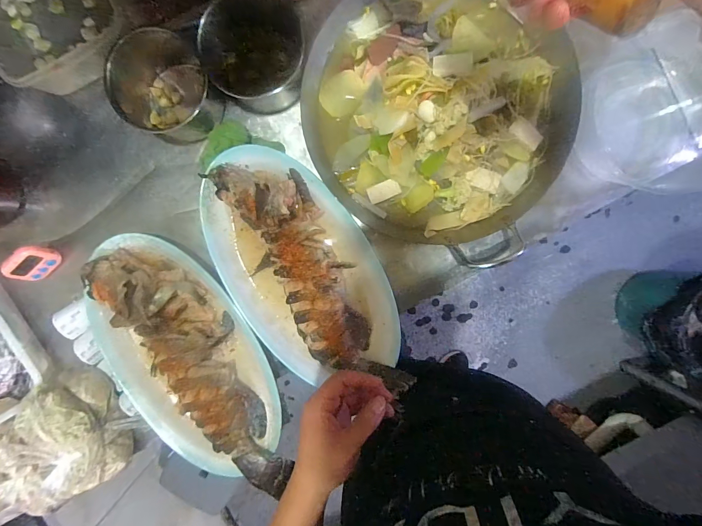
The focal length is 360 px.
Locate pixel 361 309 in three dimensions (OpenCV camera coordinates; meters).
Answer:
(0.017, 0.074, 0.577)

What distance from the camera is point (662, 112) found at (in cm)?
56.0

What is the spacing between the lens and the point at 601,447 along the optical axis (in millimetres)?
1166

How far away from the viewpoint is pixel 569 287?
1400mm

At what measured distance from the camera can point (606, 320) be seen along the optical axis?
1408mm

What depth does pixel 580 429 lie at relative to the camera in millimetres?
1265

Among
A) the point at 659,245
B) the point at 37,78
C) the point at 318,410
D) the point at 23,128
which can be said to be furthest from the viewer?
the point at 659,245

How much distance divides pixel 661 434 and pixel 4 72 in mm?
1695

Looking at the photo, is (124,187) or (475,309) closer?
(124,187)

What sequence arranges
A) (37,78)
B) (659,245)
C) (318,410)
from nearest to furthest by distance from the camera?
1. (318,410)
2. (37,78)
3. (659,245)

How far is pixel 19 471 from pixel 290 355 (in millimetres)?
470

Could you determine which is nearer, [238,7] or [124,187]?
[238,7]

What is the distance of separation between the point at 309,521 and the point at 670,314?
1351mm

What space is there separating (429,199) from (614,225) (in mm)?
1178

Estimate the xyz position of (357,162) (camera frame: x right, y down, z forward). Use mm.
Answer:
(10, -155, 561)

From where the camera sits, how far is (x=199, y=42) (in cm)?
47.3

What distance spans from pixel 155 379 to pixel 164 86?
1.518 ft

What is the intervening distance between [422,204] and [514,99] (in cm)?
20.7

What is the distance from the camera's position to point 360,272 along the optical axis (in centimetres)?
57.0

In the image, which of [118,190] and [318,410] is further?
[118,190]

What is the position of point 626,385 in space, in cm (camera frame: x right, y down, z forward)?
(102.5, 45.5, 135.0)

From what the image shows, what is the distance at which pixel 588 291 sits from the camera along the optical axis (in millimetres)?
1403

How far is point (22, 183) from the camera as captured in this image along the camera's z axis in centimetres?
57.9
